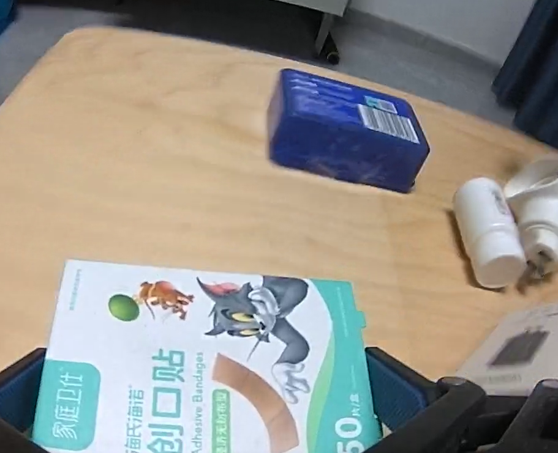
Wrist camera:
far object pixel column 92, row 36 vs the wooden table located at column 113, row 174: Pixel column 92, row 36
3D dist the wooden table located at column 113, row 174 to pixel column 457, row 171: 0.221 m
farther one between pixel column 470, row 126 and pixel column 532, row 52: Pixel column 532, row 52
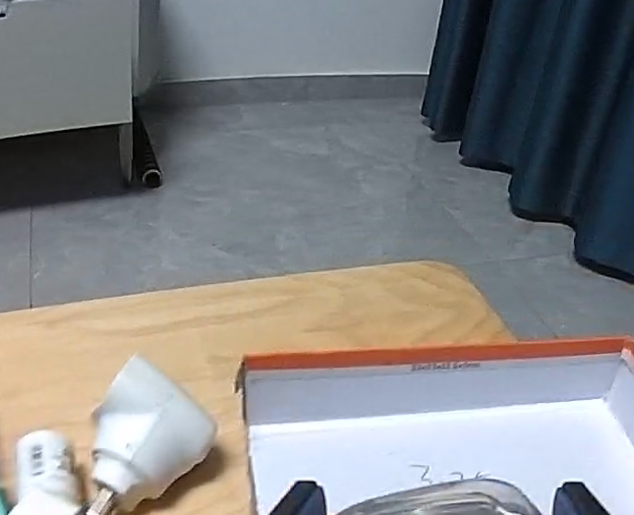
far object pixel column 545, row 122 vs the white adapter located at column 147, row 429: Pixel column 545, row 122
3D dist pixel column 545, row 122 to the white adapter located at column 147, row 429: 1.123 m
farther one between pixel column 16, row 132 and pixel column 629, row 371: Pixel column 16, row 132
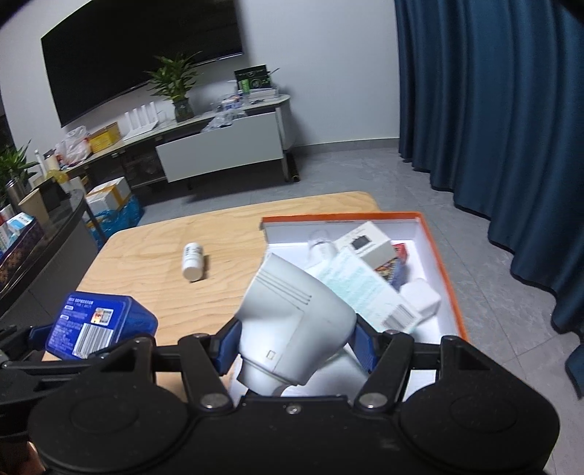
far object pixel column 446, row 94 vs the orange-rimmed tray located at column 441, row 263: Pixel column 446, row 94
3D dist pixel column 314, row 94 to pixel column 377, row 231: 1.411 m
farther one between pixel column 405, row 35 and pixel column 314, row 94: Pixel column 314, row 94
